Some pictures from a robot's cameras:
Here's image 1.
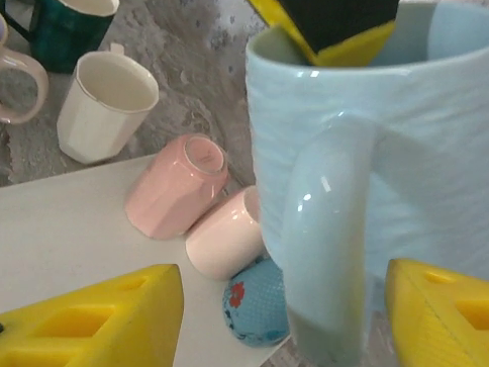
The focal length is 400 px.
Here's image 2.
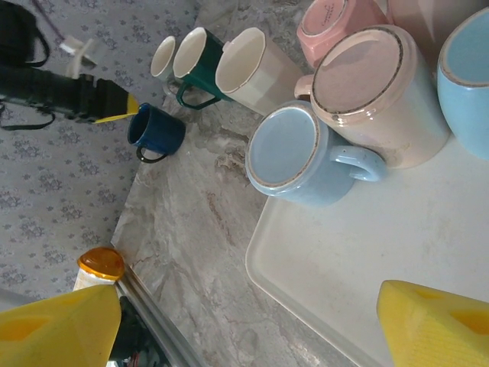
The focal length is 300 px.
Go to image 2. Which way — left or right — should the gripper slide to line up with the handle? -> right
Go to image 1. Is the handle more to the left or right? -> right
